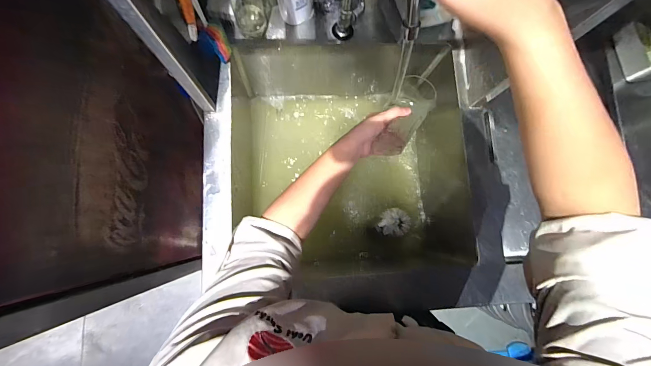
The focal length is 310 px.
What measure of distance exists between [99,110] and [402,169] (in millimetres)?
671

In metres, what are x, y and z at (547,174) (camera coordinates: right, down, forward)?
(0.198, -0.008, 0.277)

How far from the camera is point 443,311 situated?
136.9cm

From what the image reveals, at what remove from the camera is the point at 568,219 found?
10.89 inches

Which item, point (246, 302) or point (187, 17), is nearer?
point (246, 302)

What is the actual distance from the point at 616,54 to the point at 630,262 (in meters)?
0.668

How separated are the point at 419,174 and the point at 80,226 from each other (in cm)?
73.5

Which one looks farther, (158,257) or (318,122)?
(318,122)

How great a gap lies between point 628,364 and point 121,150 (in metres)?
0.635

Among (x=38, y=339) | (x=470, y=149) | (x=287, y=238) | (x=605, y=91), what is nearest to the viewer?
(x=287, y=238)

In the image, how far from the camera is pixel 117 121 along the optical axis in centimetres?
50.6

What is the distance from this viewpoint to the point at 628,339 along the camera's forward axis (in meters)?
0.204

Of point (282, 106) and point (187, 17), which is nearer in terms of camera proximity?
point (187, 17)

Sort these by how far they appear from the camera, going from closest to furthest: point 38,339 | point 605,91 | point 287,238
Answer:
1. point 287,238
2. point 605,91
3. point 38,339

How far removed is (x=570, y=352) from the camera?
21.9 centimetres

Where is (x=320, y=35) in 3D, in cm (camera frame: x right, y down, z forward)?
(-1.1, -30.5, 64.5)

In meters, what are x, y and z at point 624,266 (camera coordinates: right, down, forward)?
(0.230, 0.064, 0.240)

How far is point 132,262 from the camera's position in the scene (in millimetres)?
560

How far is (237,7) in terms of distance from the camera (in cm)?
57.4

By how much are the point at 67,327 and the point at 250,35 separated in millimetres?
1463

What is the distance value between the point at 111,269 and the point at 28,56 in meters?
0.323

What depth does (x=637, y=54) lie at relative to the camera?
0.638m

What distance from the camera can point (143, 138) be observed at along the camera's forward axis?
1.968ft
